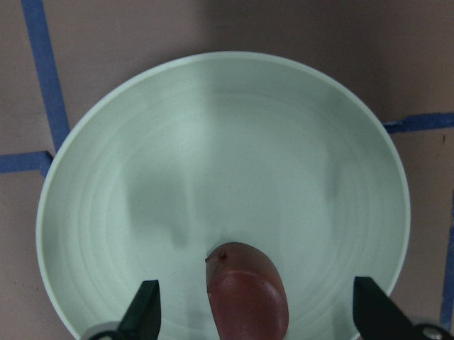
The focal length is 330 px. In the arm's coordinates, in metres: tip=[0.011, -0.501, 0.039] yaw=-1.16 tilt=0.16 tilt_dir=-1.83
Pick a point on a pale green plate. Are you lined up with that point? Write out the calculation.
Pale green plate: pixel (215, 149)
Spot straight below the gripper: (252, 283)
Gap right in the image ~ -0.014 m
Gap up in the image ~ 0.063 m
Image right, in the arm's axes = (cos(yaw), sin(yaw)) = (cos(-1.16), sin(-1.16)) = (0.399, -0.917)
Image up, in the arm's axes = (-sin(yaw), cos(yaw)) = (0.917, 0.399)
Move = gap right * image right + gap up * image up = -0.014 * (0.399, -0.917) + 0.063 * (0.917, 0.399) = (0.052, 0.038) m
Target = tip + move = (0.011, -0.501) + (0.052, 0.038) = (0.063, -0.463) m
Distance to move = sqrt(0.052**2 + 0.038**2) = 0.064 m
Lined up (within 0.02 m)? 0.064 >= 0.02, so no
